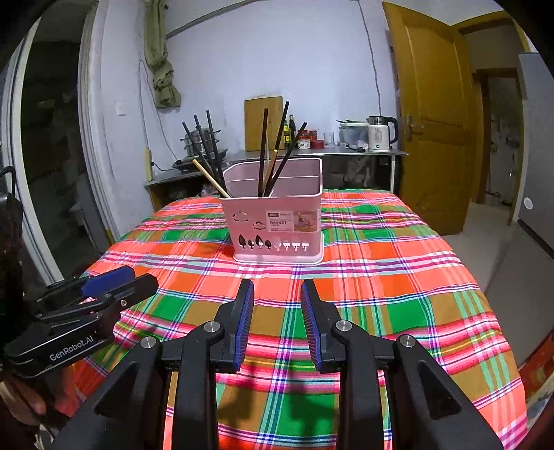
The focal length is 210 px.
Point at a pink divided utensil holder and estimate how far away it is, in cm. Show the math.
Location: (277, 228)
Edge pixels: (223, 212), (320, 210)
Size in pixels = sqrt((320 - 223)^2 + (212 - 210)^2) = 97 px
Actual size ≈ 13.7 cm
Distance = focal length * actual size / size in pixels = 210 * 13.7 / 97 = 29.7 cm
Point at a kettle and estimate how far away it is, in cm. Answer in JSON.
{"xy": [380, 133], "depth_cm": 109.8}
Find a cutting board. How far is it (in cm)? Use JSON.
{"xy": [255, 107], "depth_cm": 146.1}
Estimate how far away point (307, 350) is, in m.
0.19
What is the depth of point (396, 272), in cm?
26.0
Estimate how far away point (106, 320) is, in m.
0.09
